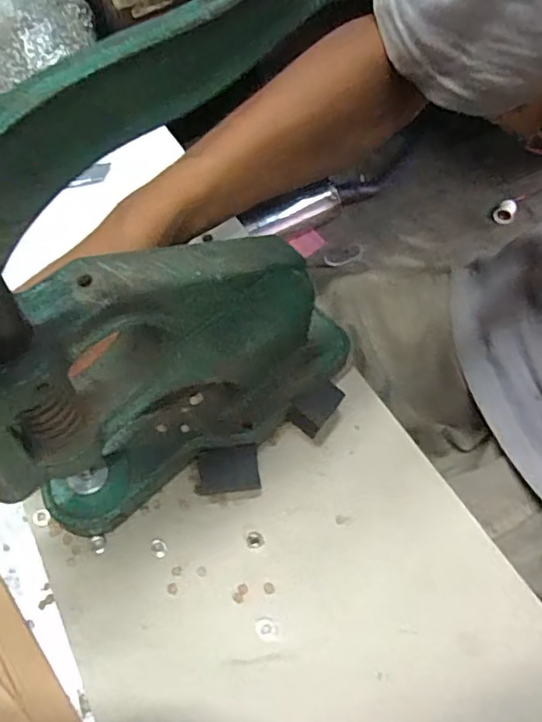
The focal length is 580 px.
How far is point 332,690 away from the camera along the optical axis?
0.987ft

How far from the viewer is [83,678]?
291mm

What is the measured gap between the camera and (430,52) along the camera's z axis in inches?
13.23

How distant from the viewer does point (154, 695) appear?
0.293 meters

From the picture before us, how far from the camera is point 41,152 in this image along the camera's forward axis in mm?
135

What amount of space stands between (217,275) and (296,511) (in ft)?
0.506

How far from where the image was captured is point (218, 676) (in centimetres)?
29.9

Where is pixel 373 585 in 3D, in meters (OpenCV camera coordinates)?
(0.046, 0.106, 0.324)

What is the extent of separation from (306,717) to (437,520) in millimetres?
114

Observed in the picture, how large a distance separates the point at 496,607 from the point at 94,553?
0.201m

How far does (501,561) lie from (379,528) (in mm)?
60

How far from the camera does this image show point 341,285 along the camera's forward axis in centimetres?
48.6

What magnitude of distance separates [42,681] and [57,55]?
0.470 m

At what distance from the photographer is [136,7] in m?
0.435

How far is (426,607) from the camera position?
32.1 centimetres

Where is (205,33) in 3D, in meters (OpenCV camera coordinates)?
(-0.019, -0.092, 0.145)

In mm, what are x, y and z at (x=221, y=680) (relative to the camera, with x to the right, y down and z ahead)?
(-28, 142, 299)

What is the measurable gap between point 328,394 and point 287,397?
0.024 metres
